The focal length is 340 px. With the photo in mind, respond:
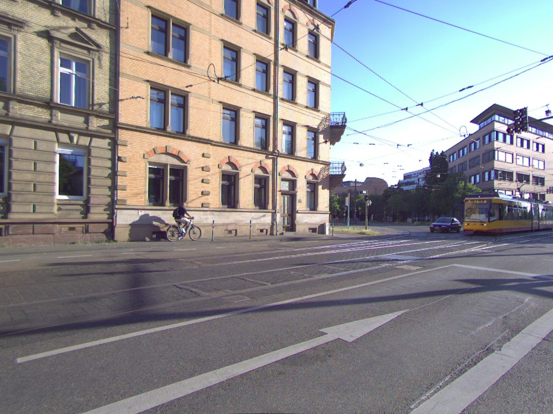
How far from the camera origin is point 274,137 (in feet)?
70.4

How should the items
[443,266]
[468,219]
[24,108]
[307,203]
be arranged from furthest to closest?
[468,219] > [307,203] > [24,108] > [443,266]

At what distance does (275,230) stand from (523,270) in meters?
14.0

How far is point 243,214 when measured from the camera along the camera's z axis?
780 inches

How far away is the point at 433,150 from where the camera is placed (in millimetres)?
74730

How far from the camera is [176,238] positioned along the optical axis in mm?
16000

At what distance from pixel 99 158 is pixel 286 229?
11775 millimetres

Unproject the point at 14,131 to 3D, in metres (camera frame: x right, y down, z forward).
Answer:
(-9.62, -2.68, 12.32)

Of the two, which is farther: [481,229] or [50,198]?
[481,229]

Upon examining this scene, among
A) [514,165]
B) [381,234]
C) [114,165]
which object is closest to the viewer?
[114,165]

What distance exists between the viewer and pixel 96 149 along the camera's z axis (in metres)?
14.3

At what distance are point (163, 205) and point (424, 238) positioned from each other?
48.8ft

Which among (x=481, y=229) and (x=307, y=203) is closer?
(x=307, y=203)

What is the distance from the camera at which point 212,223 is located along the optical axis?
16654 millimetres

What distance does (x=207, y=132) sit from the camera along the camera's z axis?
18.0 metres

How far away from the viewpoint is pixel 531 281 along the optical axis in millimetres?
7832

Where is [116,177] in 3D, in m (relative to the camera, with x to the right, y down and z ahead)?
(-7.02, -1.25, 14.79)

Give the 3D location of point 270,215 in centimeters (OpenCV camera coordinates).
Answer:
(-41, 51, 2127)

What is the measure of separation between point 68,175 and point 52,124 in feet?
22.3

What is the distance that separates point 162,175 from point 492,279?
13850 mm

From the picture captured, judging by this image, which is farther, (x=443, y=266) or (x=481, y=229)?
(x=481, y=229)

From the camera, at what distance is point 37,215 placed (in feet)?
42.2

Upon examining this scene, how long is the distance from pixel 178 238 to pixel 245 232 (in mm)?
4632
